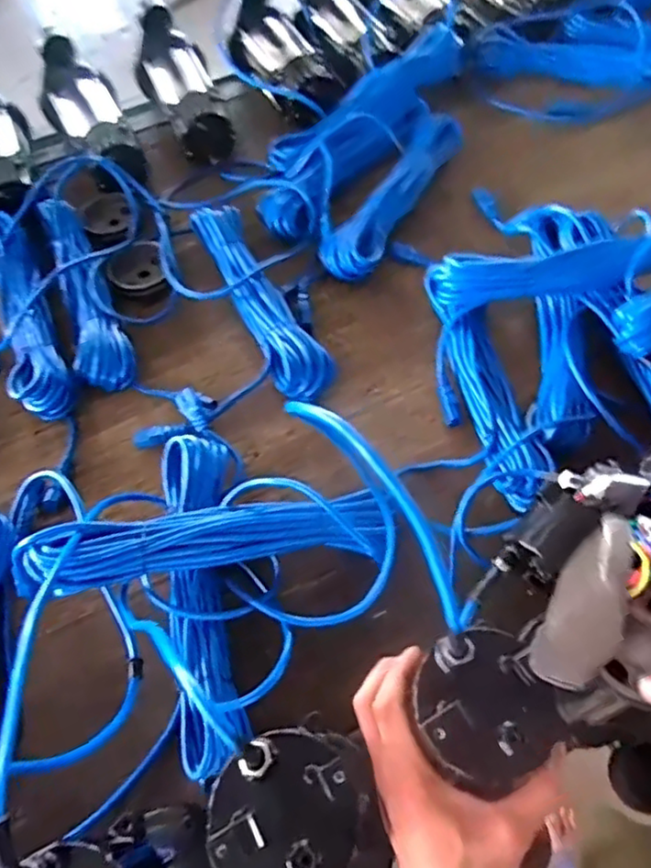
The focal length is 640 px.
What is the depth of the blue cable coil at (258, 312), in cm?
83.2
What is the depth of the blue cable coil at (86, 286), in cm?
85.1
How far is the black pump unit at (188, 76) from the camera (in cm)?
101.2
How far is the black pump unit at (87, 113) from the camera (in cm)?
97.7
